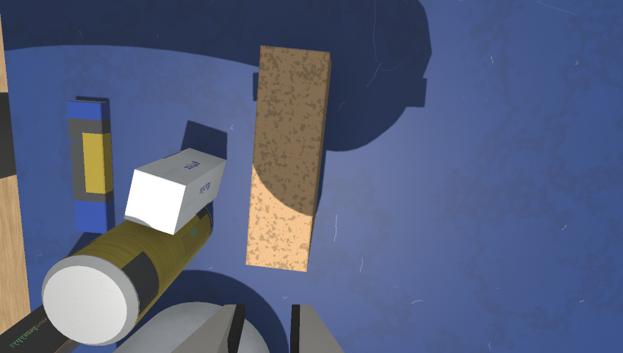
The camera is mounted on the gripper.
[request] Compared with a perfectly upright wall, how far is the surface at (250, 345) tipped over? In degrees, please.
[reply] 7
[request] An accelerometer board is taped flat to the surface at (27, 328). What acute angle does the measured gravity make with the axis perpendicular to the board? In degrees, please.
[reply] 90
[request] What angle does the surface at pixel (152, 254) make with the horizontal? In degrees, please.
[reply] 90
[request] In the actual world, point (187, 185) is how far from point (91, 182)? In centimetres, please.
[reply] 13.3
